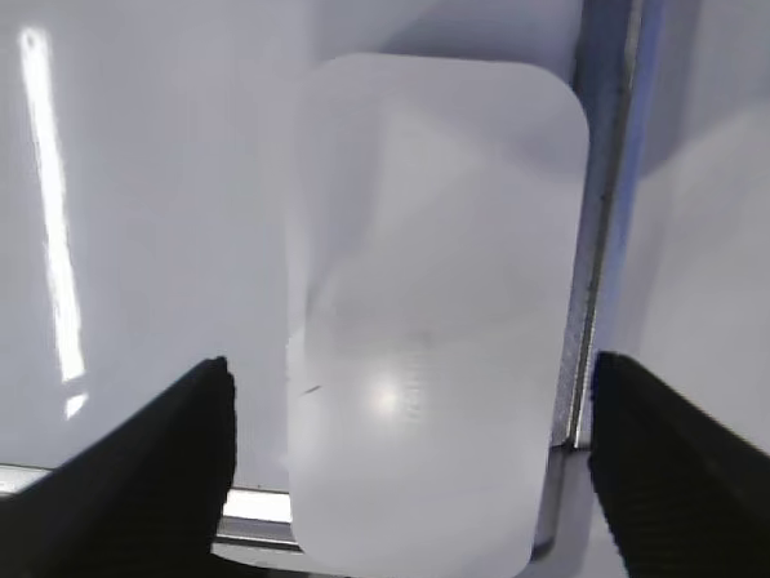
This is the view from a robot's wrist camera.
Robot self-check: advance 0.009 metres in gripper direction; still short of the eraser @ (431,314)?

yep

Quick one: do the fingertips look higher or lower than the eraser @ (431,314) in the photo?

lower

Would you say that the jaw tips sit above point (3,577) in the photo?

yep

